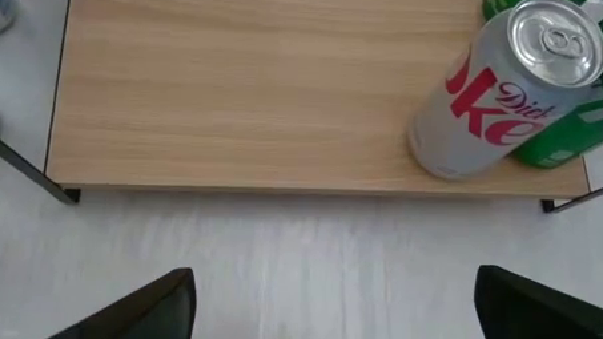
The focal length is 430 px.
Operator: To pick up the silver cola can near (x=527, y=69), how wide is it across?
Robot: 62 millimeters
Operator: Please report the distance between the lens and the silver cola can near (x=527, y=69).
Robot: 208 millimeters
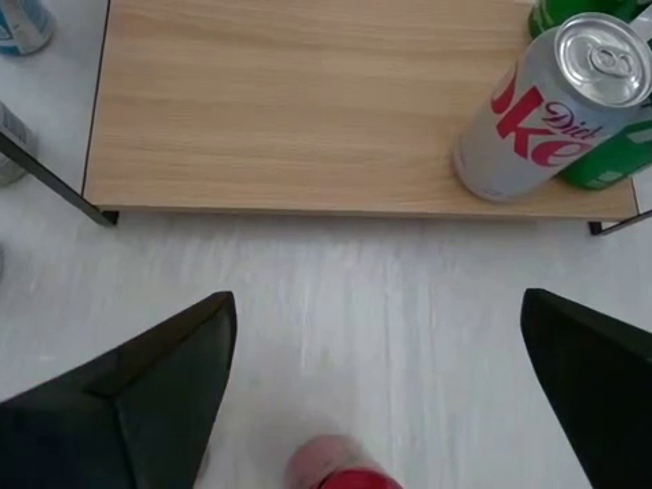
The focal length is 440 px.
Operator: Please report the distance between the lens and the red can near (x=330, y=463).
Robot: 224 millimeters
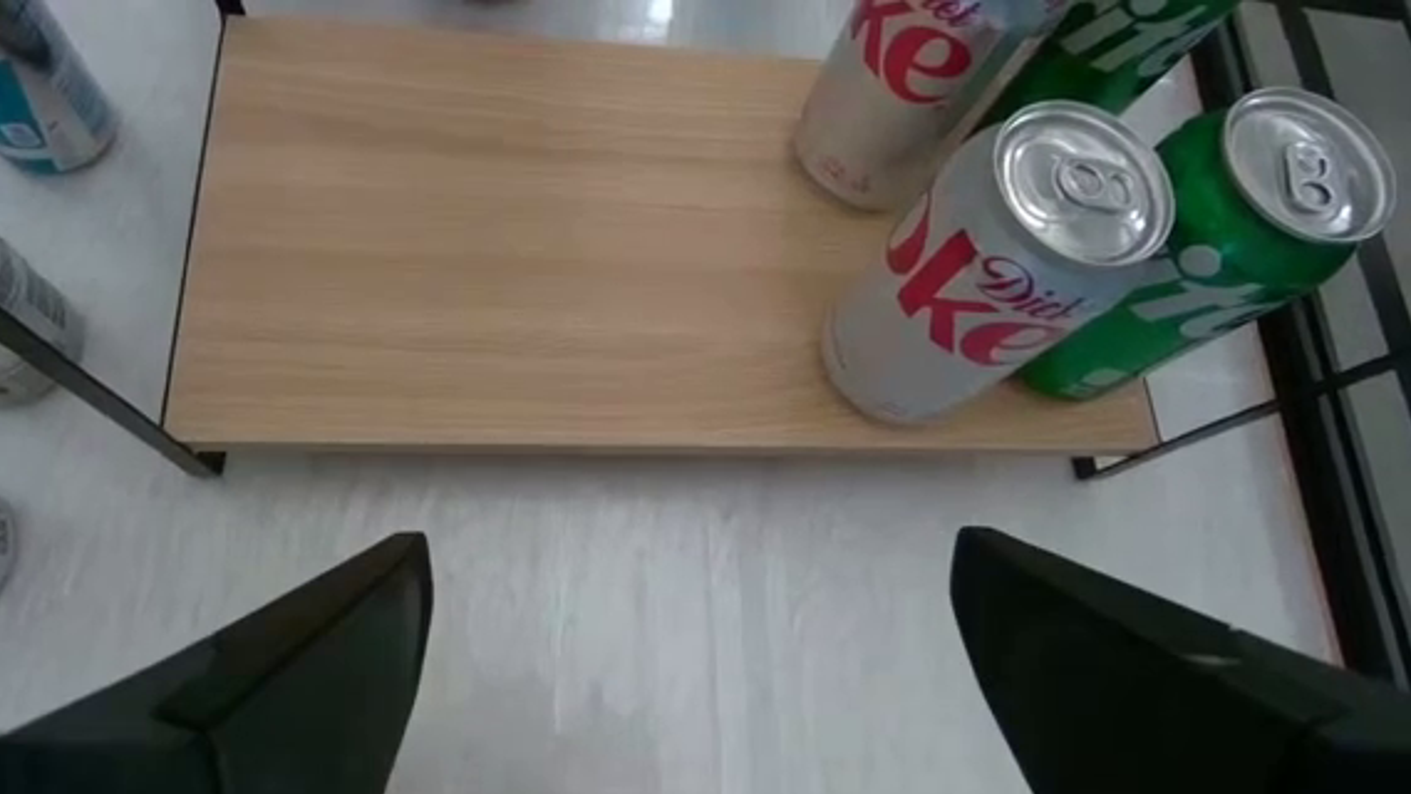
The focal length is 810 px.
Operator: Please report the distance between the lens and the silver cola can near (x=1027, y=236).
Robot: 217 millimeters
